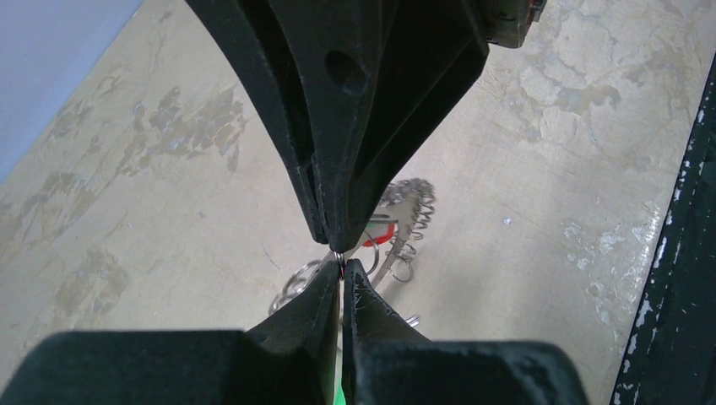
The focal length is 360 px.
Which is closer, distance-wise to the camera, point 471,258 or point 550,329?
point 550,329

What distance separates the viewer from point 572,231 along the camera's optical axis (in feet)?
0.876

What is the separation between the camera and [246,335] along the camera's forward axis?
0.036m

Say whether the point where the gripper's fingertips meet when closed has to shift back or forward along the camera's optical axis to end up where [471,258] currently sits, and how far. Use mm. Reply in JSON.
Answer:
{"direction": "forward", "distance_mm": 131}

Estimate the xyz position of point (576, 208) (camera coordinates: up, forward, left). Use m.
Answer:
(-0.002, 0.272, -0.161)

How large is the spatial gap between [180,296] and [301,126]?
12.31 inches

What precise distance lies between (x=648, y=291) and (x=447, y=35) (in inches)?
9.66

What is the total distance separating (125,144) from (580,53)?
502mm

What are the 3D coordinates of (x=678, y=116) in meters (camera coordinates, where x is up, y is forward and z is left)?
(0.069, 0.276, -0.243)

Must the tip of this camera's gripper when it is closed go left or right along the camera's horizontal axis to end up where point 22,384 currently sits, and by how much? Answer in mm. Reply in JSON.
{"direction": "left", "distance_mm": 20}

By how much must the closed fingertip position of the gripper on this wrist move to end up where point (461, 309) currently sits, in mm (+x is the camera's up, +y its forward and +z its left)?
(-52, 120, -80)

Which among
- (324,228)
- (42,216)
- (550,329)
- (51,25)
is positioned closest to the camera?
(324,228)

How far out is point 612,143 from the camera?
28.2 cm

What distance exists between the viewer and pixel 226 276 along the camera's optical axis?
33.3 cm

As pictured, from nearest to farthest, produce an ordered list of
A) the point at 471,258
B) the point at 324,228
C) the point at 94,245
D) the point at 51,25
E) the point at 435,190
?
the point at 324,228, the point at 471,258, the point at 435,190, the point at 94,245, the point at 51,25

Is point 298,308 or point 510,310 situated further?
point 510,310

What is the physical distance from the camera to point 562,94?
0.308 metres

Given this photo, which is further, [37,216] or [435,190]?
[37,216]

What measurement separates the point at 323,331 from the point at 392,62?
66 mm

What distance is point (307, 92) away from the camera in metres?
0.072

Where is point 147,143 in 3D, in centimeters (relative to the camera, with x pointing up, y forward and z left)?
(7.4, 42.9, 25.8)

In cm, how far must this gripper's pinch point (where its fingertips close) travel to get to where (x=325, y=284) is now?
4.0

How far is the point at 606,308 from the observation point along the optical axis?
24.4 centimetres

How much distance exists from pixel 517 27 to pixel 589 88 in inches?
10.53

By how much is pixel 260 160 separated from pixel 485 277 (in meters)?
0.242

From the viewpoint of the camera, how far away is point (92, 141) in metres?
0.460

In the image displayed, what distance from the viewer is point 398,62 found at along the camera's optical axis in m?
0.092
